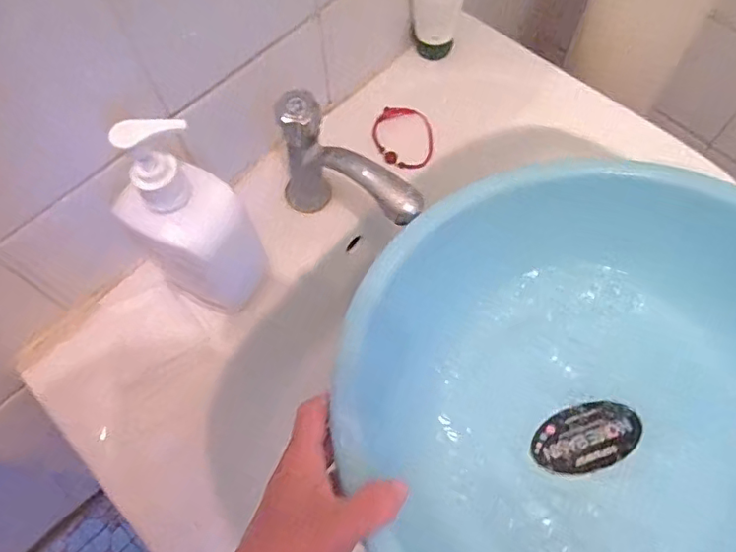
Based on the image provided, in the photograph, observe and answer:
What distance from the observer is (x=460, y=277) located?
0.459 metres

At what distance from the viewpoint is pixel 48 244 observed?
1.351 feet

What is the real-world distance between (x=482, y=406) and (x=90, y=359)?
0.306 metres

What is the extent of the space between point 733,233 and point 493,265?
17.3 cm

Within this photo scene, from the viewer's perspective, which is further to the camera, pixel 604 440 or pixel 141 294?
pixel 141 294

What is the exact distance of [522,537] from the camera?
357 mm

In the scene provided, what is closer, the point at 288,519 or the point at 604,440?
the point at 288,519

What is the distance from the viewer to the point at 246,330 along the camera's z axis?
472 millimetres

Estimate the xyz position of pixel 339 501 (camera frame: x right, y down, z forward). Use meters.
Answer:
(-0.014, 0.113, 0.280)

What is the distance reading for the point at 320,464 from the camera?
0.964ft

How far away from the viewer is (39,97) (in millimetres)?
358

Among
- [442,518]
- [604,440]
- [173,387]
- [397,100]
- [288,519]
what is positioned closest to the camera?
[288,519]

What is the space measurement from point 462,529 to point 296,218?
0.293 meters

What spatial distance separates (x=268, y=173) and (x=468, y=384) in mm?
256

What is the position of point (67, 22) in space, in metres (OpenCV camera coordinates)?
(-0.170, -0.144, 0.316)

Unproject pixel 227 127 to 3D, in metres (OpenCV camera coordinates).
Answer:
(-0.116, -0.123, 0.460)

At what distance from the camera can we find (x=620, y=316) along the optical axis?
44.2cm

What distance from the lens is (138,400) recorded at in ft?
1.405

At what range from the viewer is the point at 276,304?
485 millimetres

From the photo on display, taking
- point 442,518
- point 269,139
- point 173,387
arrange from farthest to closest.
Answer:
point 269,139, point 173,387, point 442,518

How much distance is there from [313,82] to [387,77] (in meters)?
0.097

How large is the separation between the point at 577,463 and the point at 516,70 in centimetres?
38.9

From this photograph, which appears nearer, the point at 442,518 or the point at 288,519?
the point at 288,519
